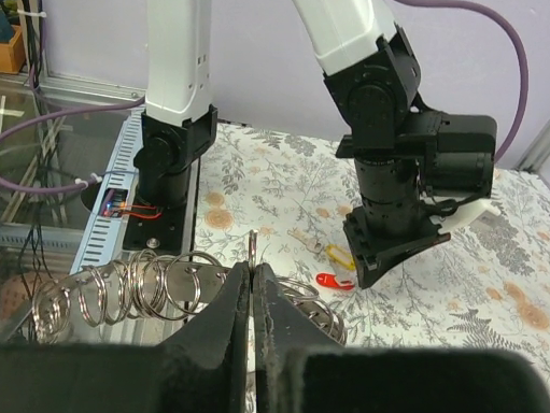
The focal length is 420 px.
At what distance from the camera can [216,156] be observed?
0.68 metres

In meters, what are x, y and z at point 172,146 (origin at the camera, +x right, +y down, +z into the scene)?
(-0.115, -0.067, 0.470)

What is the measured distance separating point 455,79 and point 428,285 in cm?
44.9

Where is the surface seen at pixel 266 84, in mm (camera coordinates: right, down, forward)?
(-17, -230, 800)

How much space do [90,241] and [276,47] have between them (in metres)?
0.47

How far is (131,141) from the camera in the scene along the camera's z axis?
65.6 cm

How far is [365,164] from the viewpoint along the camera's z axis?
1.290 feet

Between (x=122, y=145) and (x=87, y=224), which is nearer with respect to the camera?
(x=87, y=224)

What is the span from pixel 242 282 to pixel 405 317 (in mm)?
455

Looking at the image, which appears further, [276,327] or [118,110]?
[118,110]

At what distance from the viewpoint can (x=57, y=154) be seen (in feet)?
1.96

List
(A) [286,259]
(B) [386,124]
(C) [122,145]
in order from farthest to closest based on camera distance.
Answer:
(C) [122,145], (A) [286,259], (B) [386,124]

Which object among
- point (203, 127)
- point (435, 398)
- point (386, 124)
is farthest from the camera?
point (203, 127)

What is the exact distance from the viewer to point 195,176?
24.66 inches

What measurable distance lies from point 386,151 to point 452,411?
35.6 cm

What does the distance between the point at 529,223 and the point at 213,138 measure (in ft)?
1.93

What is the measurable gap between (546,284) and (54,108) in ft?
2.72

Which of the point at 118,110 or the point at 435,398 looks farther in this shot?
the point at 118,110

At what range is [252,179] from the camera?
26.05 inches

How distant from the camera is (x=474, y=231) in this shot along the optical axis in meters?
0.70

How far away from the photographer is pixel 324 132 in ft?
2.89

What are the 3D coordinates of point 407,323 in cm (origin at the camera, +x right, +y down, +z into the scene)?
(16.2, 14.4, 52.1)

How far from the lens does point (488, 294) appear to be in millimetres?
596
